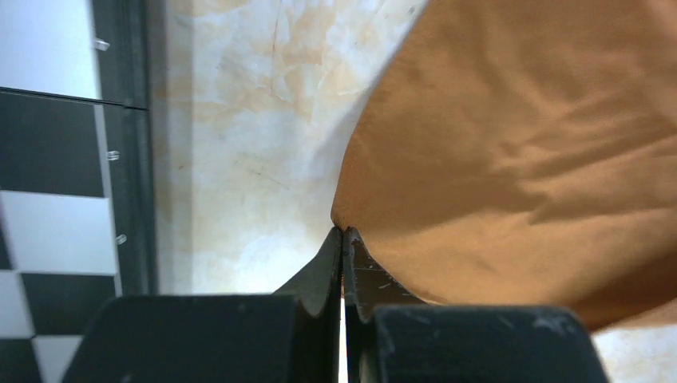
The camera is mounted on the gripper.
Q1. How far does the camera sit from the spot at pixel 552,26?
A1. 145 millimeters.

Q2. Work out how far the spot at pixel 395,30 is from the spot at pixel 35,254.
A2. 167 millimeters.

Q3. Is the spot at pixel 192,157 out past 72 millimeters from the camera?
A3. Yes.

